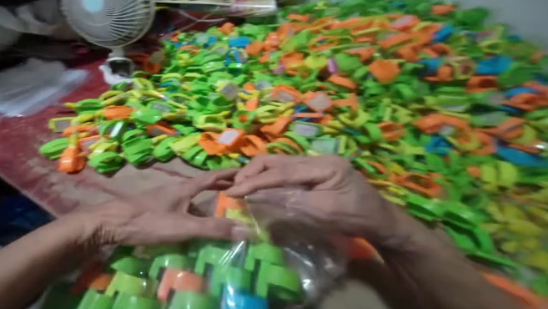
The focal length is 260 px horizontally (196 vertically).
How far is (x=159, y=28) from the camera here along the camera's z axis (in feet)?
2.713

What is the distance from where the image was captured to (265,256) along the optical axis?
0.223m

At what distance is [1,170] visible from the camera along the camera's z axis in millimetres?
343

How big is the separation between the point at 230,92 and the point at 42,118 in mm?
404

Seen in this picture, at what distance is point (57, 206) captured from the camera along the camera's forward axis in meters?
0.331

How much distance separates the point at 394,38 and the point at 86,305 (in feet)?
2.405

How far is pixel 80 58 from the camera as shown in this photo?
59.7 cm

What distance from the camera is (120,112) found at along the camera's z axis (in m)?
0.435

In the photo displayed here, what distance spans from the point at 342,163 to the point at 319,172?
2.1 centimetres

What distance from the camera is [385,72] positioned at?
56.2 cm

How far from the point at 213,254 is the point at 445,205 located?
38.0 cm

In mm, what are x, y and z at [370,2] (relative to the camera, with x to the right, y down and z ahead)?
(287, -631, 874)

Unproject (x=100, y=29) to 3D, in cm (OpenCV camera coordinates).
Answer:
(-36.8, -36.1, 45.4)

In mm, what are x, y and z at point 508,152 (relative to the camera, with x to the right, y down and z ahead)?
(379, -12, 593)

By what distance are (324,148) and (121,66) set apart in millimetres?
614

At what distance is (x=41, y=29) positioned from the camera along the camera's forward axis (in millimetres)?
486

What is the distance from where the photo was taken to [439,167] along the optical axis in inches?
22.49

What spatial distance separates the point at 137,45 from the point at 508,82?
0.909 m
